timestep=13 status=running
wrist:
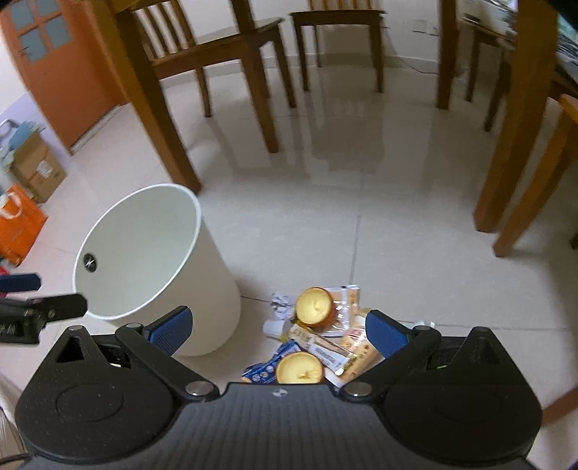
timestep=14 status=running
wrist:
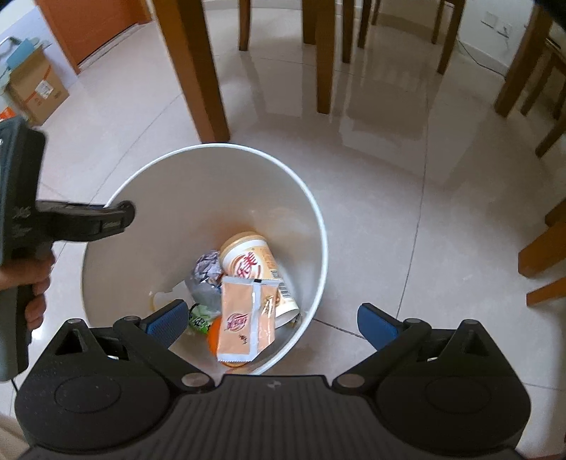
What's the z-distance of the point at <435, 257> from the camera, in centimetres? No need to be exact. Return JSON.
{"value_cm": 47}
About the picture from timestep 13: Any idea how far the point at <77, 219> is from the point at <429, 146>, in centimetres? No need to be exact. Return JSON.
{"value_cm": 134}
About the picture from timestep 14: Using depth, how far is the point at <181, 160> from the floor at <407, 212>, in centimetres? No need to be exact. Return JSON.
{"value_cm": 45}
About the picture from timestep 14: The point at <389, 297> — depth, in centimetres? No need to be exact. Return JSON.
{"value_cm": 45}
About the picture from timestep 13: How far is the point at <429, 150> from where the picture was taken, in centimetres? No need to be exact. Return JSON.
{"value_cm": 76}
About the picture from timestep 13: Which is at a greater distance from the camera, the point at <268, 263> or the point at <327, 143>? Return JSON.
{"value": "point at <327, 143>"}
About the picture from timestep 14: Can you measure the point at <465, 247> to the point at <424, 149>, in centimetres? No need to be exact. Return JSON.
{"value_cm": 28}
